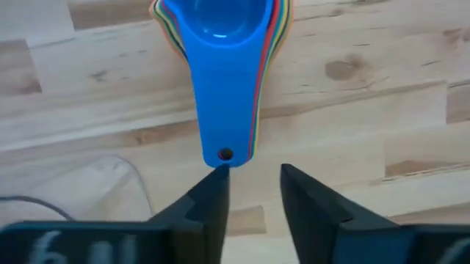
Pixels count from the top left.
Is the blue top handle at (224, 33) on the left or right of the gripper as seen in the photo?
Left

Report the blue top handle at (224, 33)'s offset above or below the gripper's aim line in the tool frame. Report lengths in cm.
Up: 6.3 centimeters

how far do I still have to push forward to be even with the blue top handle at (224, 33)
Report lengths in cm.
Roughly 5.4 centimeters

